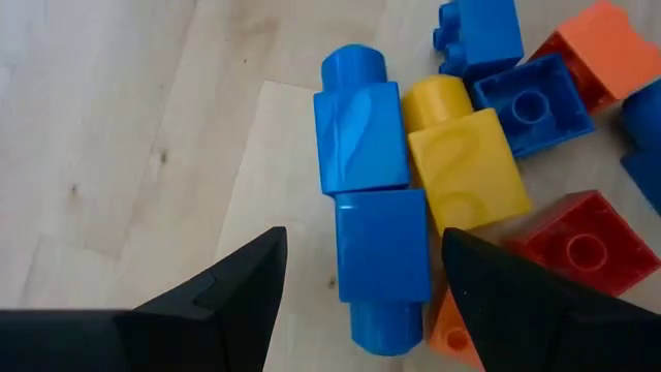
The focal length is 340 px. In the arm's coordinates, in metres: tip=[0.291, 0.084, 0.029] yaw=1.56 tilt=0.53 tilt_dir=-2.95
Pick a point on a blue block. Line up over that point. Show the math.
Blue block: at (476, 35)
Where the gripper would land: (364, 247)
Error right in the picture: about 0.041 m
Error up in the picture: about 0.075 m
Picture right, in the arm's axes = (cos(yaw), sin(yaw)) = (cos(1.56), sin(1.56)) = (0.011, 1.000)
Picture up, in the arm's axes = (-sin(yaw), cos(yaw)) = (-1.000, 0.011)
Move = error right * picture right + error up * picture up = 0.041 * (0.011, 1.000) + 0.075 * (-1.000, 0.011) = (-0.075, 0.042) m
Target = tip + move = (0.291, 0.084) + (-0.075, 0.042) = (0.216, 0.126) m
Distance to move = sqrt((-0.075)^2 + 0.042^2) = 0.086 m
Lined up to begin with (within 0.02 m)? 0.086 >= 0.02, so no
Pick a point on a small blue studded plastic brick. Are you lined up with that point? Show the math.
Small blue studded plastic brick: at (362, 140)
Where the gripper would land: (364, 247)
Error right in the picture: about 0.000 m
Error up in the picture: about 0.037 m
Picture right, in the arm's axes = (cos(yaw), sin(yaw)) = (cos(1.56), sin(1.56)) = (0.011, 1.000)
Picture up, in the arm's axes = (-sin(yaw), cos(yaw)) = (-1.000, 0.011)
Move = error right * picture right + error up * picture up = 0.000 * (0.011, 1.000) + 0.037 * (-1.000, 0.011) = (-0.037, 0.000) m
Target = tip + move = (0.291, 0.084) + (-0.037, 0.000) = (0.254, 0.084) m
Distance to move = sqrt((-0.037)^2 + 0.000^2) = 0.037 m
Lined up (within 0.02 m)? 0.037 >= 0.02, so no
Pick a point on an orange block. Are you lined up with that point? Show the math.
Orange block: at (611, 58)
Where the gripper would land: (364, 247)
Error right in the picture: about 0.085 m
Error up in the picture: about 0.064 m
Picture right, in the arm's axes = (cos(yaw), sin(yaw)) = (cos(1.56), sin(1.56)) = (0.011, 1.000)
Picture up, in the arm's axes = (-sin(yaw), cos(yaw)) = (-1.000, 0.011)
Move = error right * picture right + error up * picture up = 0.085 * (0.011, 1.000) + 0.064 * (-1.000, 0.011) = (-0.063, 0.086) m
Target = tip + move = (0.291, 0.084) + (-0.063, 0.086) = (0.228, 0.170) m
Distance to move = sqrt((-0.063)^2 + 0.086^2) = 0.107 m
Lined up (within 0.02 m)? 0.107 >= 0.02, so no
